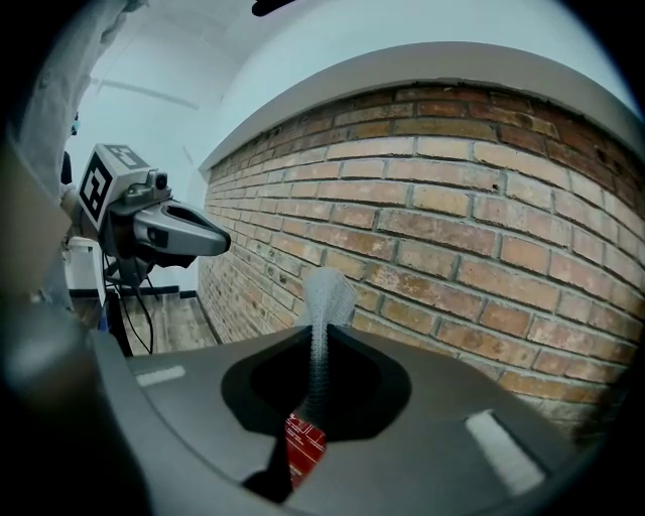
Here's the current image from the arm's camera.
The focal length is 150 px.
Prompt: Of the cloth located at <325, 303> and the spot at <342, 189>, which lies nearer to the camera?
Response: The cloth located at <325, 303>

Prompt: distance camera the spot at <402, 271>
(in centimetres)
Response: 28.1 centimetres

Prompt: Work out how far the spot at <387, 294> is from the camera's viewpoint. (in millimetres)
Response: 298 millimetres

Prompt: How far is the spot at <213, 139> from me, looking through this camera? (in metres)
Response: 0.862 metres

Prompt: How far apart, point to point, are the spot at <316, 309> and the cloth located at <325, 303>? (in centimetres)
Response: 0.7 centimetres

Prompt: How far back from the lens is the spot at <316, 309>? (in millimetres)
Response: 100 millimetres

